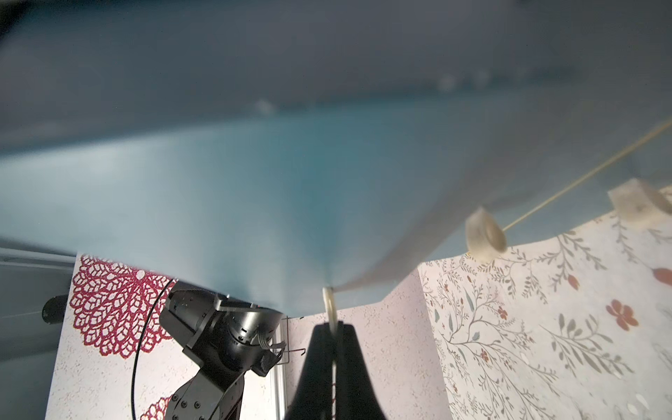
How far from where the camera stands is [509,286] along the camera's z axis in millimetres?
259

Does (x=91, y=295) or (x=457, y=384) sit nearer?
(x=457, y=384)

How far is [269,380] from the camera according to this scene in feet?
1.87

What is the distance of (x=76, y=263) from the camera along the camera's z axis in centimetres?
67.3

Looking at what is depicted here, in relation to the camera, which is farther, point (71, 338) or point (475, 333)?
point (71, 338)

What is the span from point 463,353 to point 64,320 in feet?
3.17

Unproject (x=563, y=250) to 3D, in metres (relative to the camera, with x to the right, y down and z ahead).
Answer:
(0.188, 0.034, 0.191)

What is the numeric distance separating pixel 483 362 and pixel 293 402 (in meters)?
0.38

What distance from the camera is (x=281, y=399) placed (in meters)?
0.55

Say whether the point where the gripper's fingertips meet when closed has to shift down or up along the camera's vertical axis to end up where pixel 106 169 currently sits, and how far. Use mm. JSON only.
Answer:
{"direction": "up", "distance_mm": 56}

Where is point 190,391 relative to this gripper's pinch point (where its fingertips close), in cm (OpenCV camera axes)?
(-15.4, 13.5, 15.6)

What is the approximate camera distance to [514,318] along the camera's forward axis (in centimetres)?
25.8

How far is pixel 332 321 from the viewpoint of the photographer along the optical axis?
8.9cm

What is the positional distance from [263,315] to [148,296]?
0.60 metres

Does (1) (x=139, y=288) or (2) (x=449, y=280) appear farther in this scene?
(1) (x=139, y=288)

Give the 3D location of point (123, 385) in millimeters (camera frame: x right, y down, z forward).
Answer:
(-519, 414, 579)

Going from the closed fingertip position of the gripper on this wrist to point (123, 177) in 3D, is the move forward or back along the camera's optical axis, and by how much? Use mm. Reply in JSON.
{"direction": "back", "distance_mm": 59}

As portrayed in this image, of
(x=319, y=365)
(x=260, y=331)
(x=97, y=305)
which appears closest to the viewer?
(x=319, y=365)

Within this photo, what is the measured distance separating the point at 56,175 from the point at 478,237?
0.13 m

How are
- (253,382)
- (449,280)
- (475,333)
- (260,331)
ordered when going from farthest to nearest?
(253,382) → (449,280) → (475,333) → (260,331)

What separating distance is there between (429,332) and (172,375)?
2.149 feet

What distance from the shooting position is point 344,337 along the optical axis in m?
0.08

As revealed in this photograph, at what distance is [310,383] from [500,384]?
0.36 meters

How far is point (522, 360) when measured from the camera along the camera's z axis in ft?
0.84

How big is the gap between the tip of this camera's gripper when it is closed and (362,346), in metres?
0.58

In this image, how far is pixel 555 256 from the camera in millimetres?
199

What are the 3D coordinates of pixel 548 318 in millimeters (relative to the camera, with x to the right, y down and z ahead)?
(197, 96, 215)
